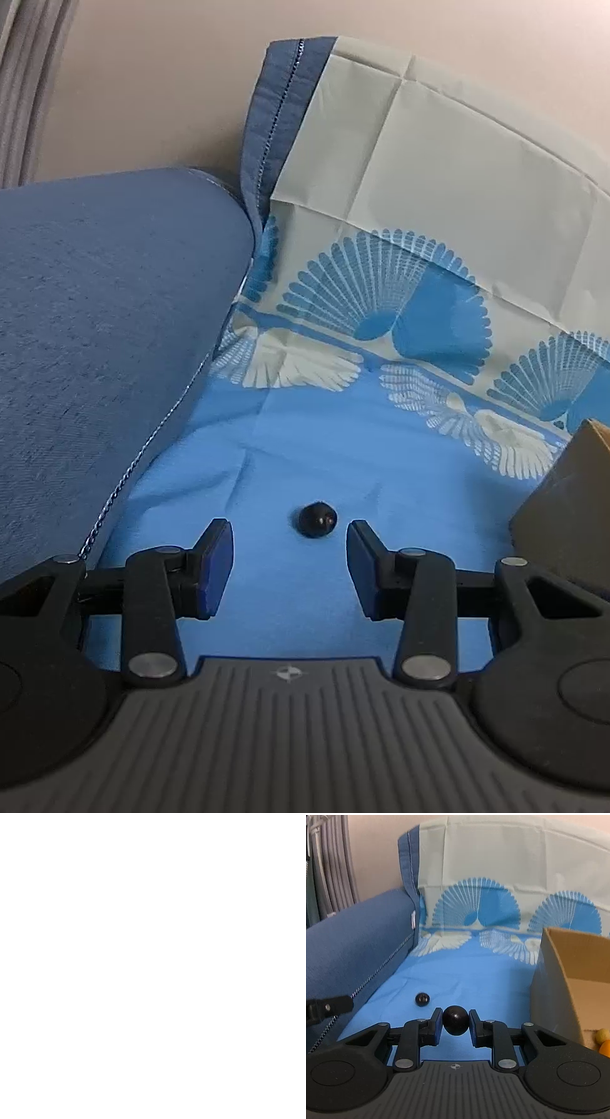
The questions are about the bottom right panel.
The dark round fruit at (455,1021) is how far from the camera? about 5.0 inches
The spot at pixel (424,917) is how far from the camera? about 21.4 inches
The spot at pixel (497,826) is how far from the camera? about 15.5 inches
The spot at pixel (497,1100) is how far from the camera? about 1.5 inches
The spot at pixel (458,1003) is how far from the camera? about 12.4 inches
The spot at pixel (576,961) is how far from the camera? about 11.2 inches
